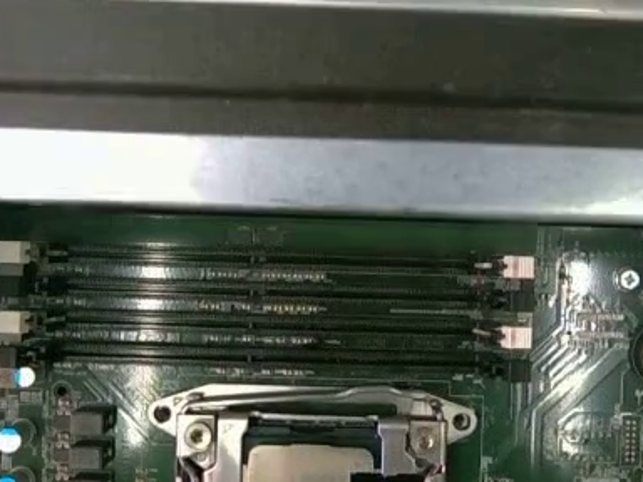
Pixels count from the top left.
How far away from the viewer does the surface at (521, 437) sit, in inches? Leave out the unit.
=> 8.2
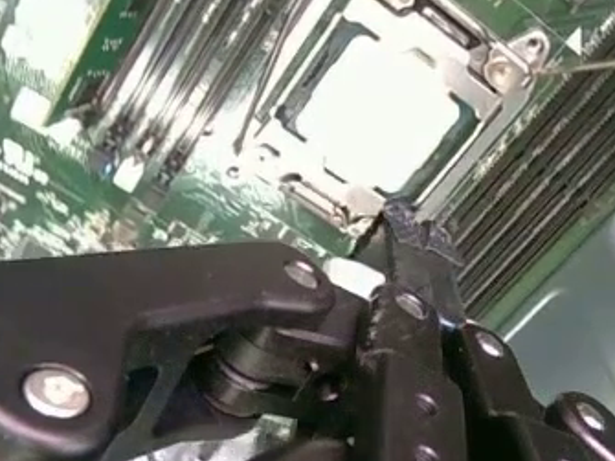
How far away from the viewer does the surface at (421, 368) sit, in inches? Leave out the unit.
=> 3.9
